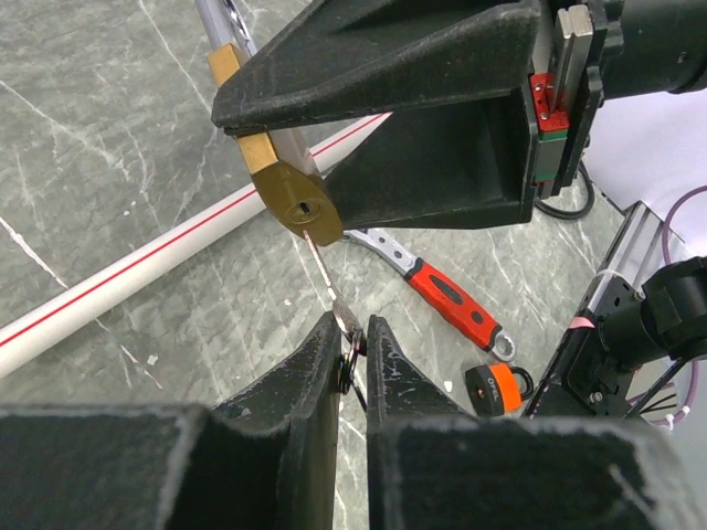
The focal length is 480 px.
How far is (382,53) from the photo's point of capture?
117 mm

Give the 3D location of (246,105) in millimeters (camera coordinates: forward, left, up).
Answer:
(121, 27, 40)

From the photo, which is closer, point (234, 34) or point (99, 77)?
point (234, 34)

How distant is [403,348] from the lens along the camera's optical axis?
42.3cm

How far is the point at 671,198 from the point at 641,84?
0.656m

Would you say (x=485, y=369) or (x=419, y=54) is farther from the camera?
(x=485, y=369)

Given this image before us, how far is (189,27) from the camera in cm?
50.4

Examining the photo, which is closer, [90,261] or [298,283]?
[90,261]

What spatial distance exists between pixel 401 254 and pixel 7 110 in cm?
34.4

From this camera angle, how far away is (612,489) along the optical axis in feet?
0.100

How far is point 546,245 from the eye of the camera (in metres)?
0.567

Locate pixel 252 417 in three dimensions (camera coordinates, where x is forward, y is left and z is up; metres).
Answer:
(0.072, 0.015, -0.023)

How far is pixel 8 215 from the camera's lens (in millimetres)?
349

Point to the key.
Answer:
(322, 271)

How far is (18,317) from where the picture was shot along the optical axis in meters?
0.321

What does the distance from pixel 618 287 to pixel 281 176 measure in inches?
22.22

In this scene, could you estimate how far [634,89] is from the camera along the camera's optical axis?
14.2 cm

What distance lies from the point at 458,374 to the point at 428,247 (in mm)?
133
